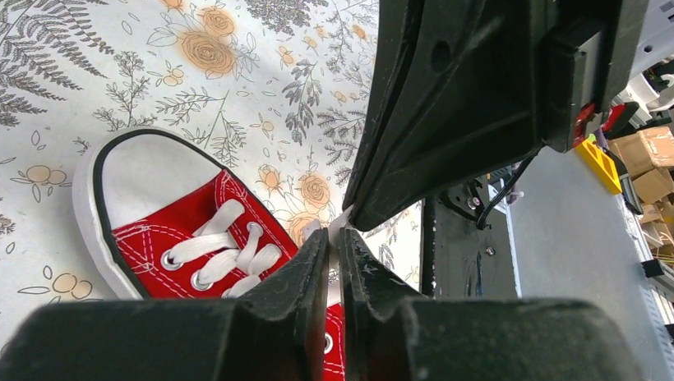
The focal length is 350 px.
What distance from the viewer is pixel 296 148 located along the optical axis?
0.295 m

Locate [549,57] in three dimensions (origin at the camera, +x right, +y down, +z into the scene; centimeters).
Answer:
(6.2, -3.9, 10.2)

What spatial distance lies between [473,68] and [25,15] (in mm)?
269

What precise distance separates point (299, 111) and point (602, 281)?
498 mm

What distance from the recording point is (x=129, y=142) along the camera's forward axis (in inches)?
6.82

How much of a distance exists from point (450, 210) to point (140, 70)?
0.304 metres

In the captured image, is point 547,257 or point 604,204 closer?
point 547,257

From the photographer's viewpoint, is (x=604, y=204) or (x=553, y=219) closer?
(x=553, y=219)

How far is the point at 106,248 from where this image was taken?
0.158m

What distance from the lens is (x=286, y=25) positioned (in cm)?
36.1

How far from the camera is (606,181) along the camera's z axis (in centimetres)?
69.6

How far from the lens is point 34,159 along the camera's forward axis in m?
0.189

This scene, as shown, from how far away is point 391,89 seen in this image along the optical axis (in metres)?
0.121

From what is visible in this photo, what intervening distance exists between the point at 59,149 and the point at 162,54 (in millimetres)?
105

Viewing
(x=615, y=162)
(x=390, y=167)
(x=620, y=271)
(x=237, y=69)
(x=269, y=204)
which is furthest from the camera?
(x=615, y=162)

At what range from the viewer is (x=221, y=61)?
29.1cm

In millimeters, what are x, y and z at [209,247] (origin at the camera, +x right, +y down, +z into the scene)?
(-61, 27, 168)

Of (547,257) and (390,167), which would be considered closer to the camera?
(390,167)

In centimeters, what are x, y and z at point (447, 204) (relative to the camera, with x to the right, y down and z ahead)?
(11.6, 1.4, 37.0)

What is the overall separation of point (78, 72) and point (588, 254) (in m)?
0.634

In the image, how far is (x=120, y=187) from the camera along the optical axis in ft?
0.532

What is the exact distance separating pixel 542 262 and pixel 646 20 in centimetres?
27.0

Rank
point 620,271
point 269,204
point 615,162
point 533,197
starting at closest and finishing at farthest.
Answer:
point 269,204, point 533,197, point 620,271, point 615,162
